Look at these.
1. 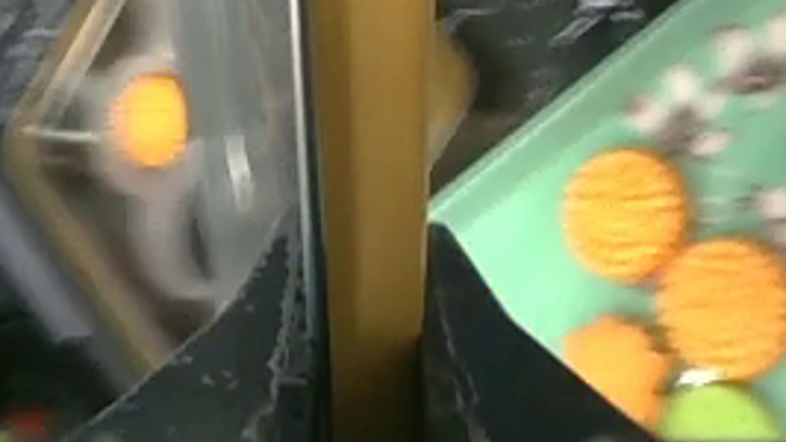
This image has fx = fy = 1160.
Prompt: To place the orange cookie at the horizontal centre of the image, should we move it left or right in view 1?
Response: left

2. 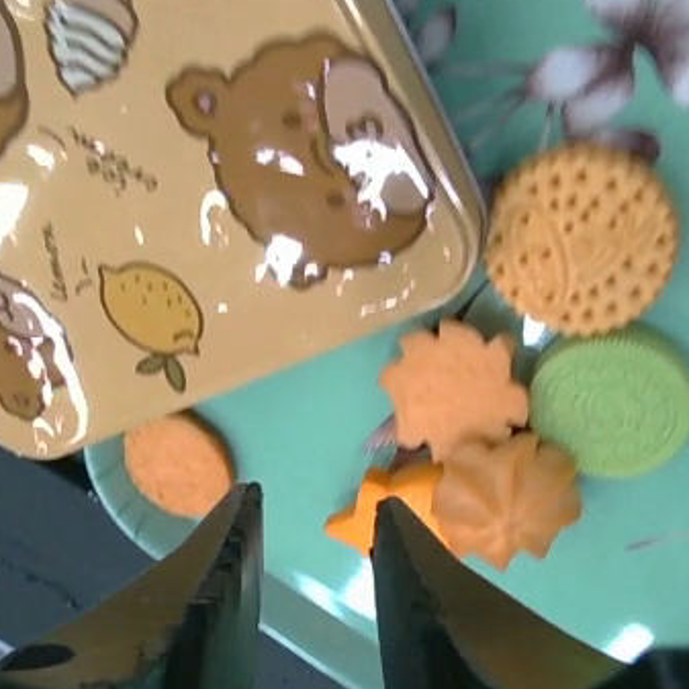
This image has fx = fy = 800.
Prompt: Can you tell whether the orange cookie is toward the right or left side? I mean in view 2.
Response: right

